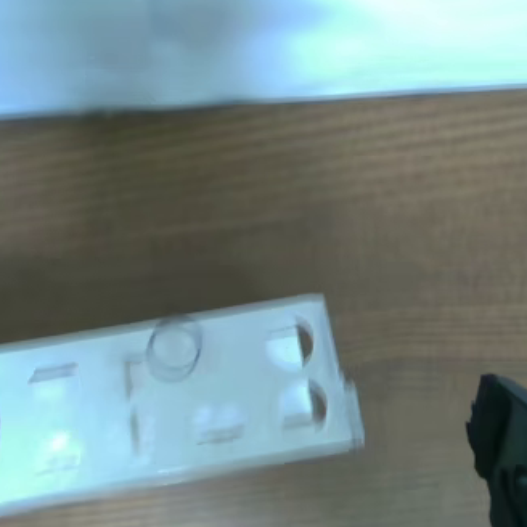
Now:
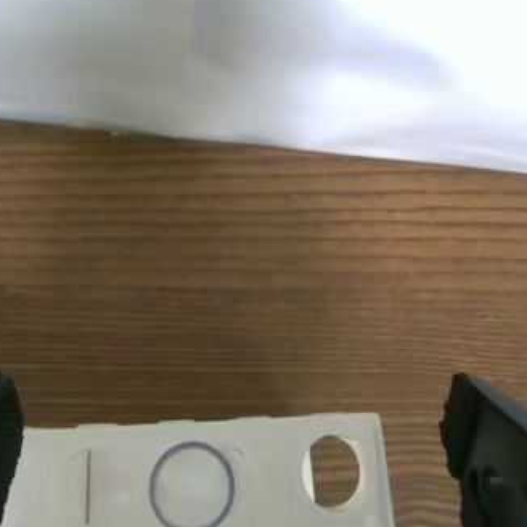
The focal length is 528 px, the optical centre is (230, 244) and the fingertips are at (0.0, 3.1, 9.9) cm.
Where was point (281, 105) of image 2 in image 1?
[246, 68]
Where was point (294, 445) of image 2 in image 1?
[261, 324]
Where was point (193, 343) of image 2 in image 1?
[200, 272]
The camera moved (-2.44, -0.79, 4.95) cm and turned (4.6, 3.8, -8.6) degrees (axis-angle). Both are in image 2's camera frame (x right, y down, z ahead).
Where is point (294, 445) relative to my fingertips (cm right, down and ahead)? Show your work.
In image 1: (261, 324)
Lens distortion: small
With the camera's turn undone = (261, 324) rotated by (-4.6, -3.8, 8.6) degrees = (211, 369)
Parallax in x = 211 - 294 = -83 px
Pixels from centre = 211 - 230 = -19 px
Depth = (focal length · move right - pixels from centre · move ahead) / parallax = (528 · (-2.44) - (-19) · 4.95) / (-83) = (-1288.32 - (-94.05)) / (-83) = -1194.27 / (-83) = 14.4 cm
Right of the camera = (x - centre x) · depth / focal length = (294 - 230) · 14.4 / 528 = 1.7 cm
Down from the camera = (y - centre y) · depth / focal length = (445 - 244) · 14.4 / 528 = 5.5 cm
Offset = (right, down, depth) - fingertips = (1.7, 5.5, 14.4) - (0.0, 3.1, 9.9) = (1.7, 2.4, 4.5) cm
Between the fingers? no
